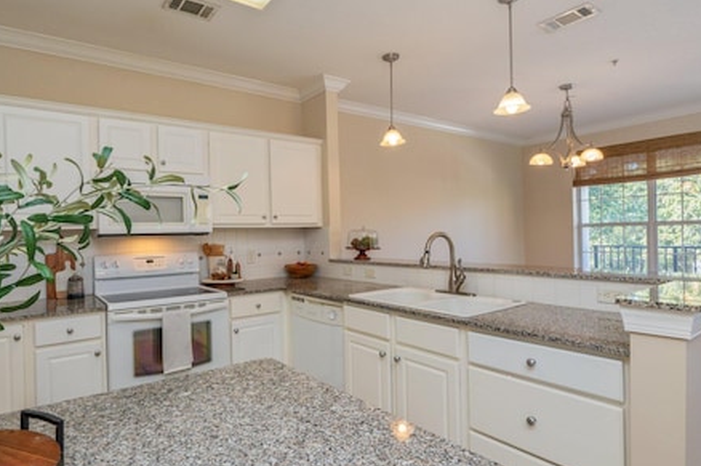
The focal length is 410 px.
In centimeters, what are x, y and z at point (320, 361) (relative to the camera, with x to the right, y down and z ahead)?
(-22, 88, 280)

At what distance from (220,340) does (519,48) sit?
10.3 feet

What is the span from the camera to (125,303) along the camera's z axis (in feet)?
7.68

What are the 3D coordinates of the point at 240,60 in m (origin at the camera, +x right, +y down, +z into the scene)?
(-0.89, -1.37, 3.19)

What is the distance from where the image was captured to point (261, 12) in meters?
2.56

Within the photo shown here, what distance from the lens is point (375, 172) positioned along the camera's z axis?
467 centimetres

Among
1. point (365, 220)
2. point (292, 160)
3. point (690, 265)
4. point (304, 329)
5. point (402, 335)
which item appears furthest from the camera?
point (690, 265)

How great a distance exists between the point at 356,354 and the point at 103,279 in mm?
1819

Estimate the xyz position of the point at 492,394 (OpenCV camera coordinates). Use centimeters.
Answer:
(60, 71, 190)

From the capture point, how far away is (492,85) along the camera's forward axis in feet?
13.8

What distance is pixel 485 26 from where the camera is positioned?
2.99 metres

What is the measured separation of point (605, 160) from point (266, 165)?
4875 millimetres

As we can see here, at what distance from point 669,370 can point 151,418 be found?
1495 millimetres

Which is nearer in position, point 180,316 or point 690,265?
point 180,316

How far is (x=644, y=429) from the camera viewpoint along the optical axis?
1455mm

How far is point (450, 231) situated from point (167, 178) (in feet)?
16.7

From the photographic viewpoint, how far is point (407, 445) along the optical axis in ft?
2.59

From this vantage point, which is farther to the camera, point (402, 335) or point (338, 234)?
point (338, 234)

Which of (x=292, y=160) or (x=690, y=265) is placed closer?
(x=292, y=160)

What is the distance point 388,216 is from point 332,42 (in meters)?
2.20

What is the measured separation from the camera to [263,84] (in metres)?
3.69

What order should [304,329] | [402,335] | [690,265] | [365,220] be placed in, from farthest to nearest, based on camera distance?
[690,265] → [365,220] → [304,329] → [402,335]

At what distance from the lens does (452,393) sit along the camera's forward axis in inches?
80.5
